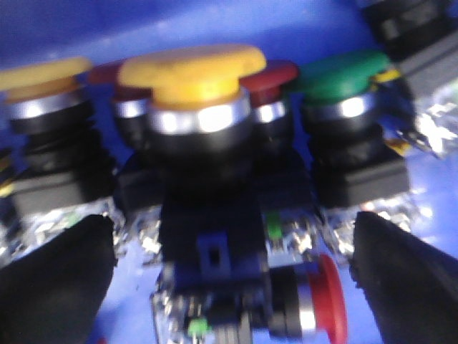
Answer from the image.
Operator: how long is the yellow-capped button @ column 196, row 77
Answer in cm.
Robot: 3.3
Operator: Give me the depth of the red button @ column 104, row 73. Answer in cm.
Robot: 11.8
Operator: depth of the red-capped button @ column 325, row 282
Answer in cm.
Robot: 14.5
